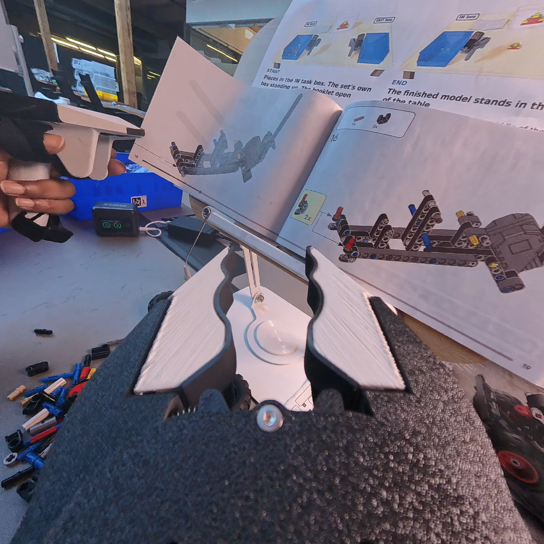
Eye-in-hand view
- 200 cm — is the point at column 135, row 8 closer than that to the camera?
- No.
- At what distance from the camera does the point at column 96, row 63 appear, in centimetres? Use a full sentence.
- The depth of the point at column 96, row 63 is 402.8 cm.
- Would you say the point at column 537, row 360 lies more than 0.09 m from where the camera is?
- Yes.
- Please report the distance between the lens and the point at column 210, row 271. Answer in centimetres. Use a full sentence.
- From the viewpoint of this photo, the point at column 210, row 271 is 10.9 cm away.
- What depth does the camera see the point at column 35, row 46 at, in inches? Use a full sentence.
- The distance between the lens and the point at column 35, row 46 is 150.5 in.
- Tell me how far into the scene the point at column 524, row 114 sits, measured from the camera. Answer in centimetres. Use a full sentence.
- The distance between the lens and the point at column 524, row 114 is 13.9 cm.
